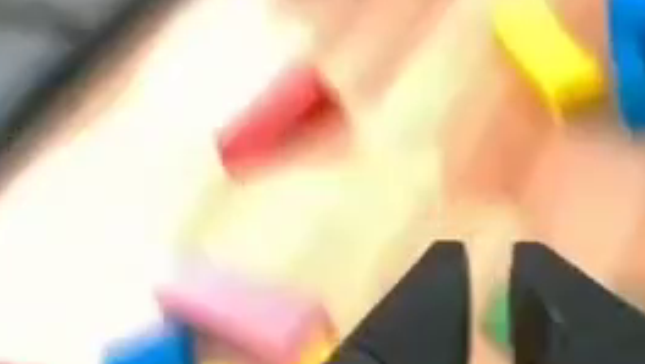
The distance from the camera to the spot at pixel (84, 357) is 13.3 inches.
The camera is separated from the spot at pixel (421, 355) by 2.8 inches.
From the spot at pixel (130, 206) to the spot at pixel (372, 238) it is 5.0 inches.
